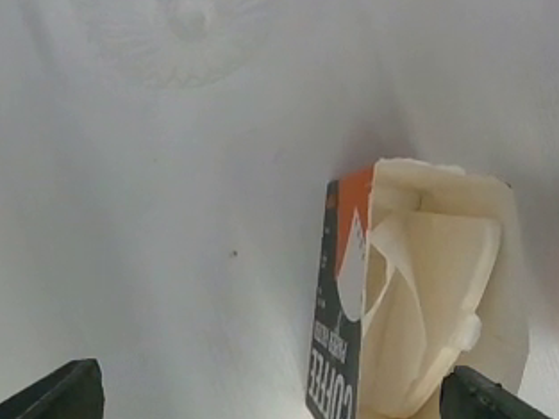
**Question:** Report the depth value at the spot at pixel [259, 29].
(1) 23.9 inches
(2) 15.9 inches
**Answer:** (2) 15.9 inches

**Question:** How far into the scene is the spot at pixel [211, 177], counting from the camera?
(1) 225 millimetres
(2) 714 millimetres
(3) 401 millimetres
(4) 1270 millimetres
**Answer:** (3) 401 millimetres

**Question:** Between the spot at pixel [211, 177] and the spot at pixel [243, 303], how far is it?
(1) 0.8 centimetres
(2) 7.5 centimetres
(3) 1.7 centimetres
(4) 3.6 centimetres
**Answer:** (2) 7.5 centimetres

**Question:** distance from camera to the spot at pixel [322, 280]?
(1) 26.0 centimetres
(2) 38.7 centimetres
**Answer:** (2) 38.7 centimetres

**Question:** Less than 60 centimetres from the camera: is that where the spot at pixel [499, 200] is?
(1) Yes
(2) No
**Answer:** (1) Yes

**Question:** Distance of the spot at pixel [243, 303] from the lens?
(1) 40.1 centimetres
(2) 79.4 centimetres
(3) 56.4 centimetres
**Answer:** (1) 40.1 centimetres

